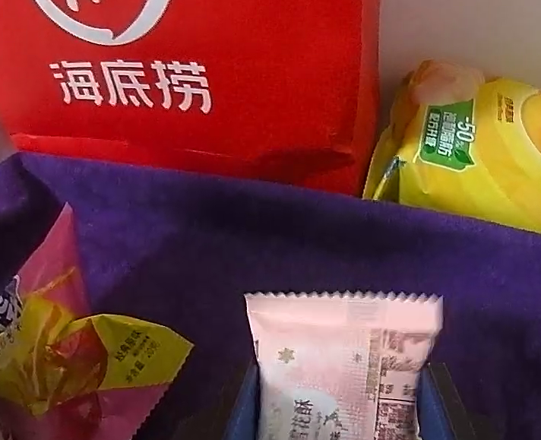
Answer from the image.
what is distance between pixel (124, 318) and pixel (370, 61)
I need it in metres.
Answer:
0.147 metres
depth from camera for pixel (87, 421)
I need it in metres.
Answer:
0.169 metres
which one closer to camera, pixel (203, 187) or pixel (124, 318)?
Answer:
pixel (124, 318)
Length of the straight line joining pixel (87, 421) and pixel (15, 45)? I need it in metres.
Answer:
0.186 metres
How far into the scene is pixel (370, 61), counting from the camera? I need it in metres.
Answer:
0.193 metres
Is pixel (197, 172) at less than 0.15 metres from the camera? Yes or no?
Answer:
no
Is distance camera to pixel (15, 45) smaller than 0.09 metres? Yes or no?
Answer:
no
